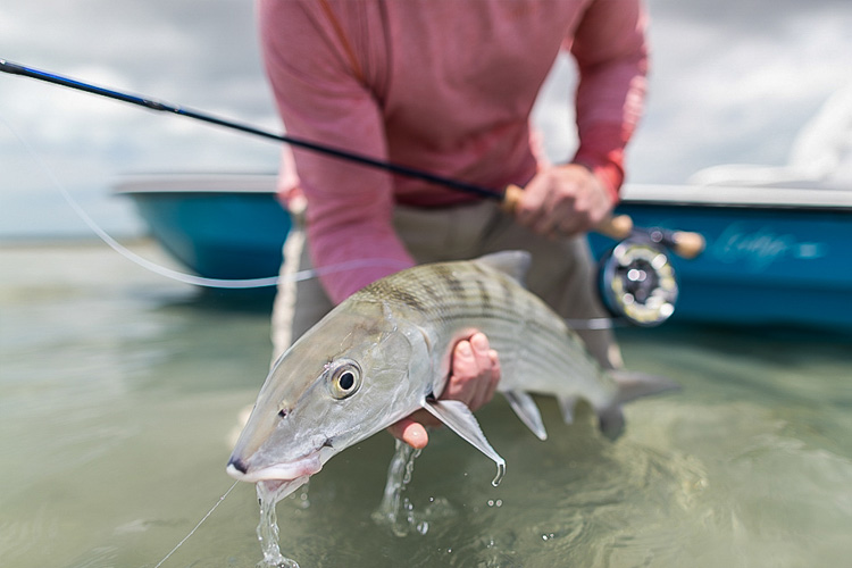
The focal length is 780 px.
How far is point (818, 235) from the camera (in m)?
1.13
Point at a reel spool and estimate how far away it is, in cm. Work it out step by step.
Location: (639, 281)
Endpoints: (628, 237), (650, 326)
Size in the image = √((650 − 628)² + (326 − 237)²) = 92 px
Real size ≈ 10.0 cm
Distance from the camera = focal length × real size / size in the image = 780 × 10.0 / 92 = 84.8 cm
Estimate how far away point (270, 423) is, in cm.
46.8
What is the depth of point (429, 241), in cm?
87.8
